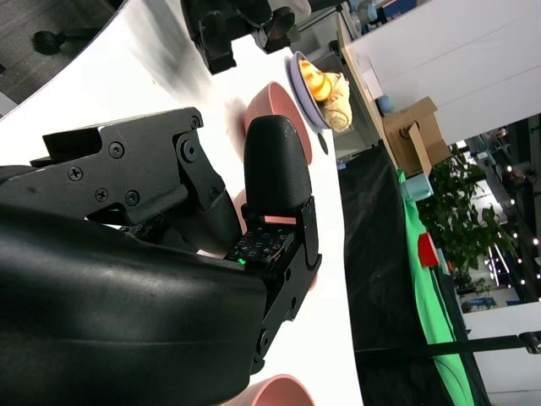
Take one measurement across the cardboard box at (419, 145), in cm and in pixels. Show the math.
Real span ≈ 37.3 cm
Endpoints: (405, 108), (430, 171)
Apparent span = √((430 − 405)² + (171 − 108)²) = 68 px
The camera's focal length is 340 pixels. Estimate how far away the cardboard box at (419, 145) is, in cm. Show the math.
Distance from the camera = focal length × real span ÷ apparent span = 340 × 37.3 ÷ 68 = 186.5 cm
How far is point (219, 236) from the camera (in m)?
0.125
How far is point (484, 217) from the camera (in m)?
3.143
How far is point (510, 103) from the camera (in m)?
1.977
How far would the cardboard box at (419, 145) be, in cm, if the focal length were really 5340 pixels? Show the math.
Distance from the camera = focal length × real span ÷ apparent span = 5340 × 37.3 ÷ 68 = 2929.1 cm
